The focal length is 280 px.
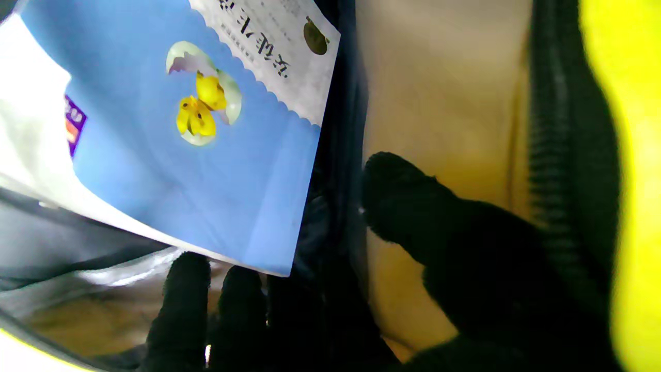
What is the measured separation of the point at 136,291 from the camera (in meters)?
0.166

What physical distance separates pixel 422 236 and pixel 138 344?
0.614ft

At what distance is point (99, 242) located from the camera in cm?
15.0

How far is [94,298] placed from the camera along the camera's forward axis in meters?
0.150

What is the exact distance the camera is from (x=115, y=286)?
6.23 inches

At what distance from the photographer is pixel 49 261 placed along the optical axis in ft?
0.442

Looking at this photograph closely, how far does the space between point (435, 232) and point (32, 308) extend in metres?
0.181

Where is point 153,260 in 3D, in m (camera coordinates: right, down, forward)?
(-0.102, 0.046, 0.172)

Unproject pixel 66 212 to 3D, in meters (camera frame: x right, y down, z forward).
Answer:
(-0.126, 0.013, 0.139)

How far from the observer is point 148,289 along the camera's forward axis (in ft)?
0.561

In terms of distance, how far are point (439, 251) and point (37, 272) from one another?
177 millimetres

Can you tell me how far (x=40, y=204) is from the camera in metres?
0.130

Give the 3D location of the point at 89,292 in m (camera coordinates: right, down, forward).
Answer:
(-0.122, 0.057, 0.149)

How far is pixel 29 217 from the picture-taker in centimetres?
12.7

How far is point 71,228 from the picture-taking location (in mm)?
141
